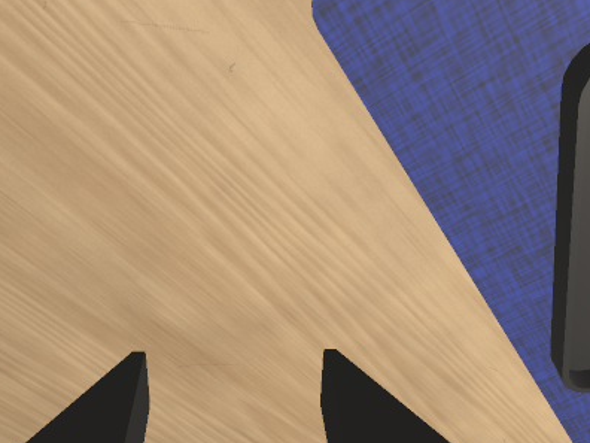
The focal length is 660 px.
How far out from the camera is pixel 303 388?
0.300m

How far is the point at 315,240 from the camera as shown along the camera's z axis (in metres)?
0.253

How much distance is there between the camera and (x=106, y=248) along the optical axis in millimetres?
246

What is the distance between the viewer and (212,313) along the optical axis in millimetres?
269

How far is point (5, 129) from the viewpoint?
0.707 feet

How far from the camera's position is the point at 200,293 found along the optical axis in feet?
0.861

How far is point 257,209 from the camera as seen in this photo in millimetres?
242

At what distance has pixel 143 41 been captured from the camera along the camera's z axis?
204 mm

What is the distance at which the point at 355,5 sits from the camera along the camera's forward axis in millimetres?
205
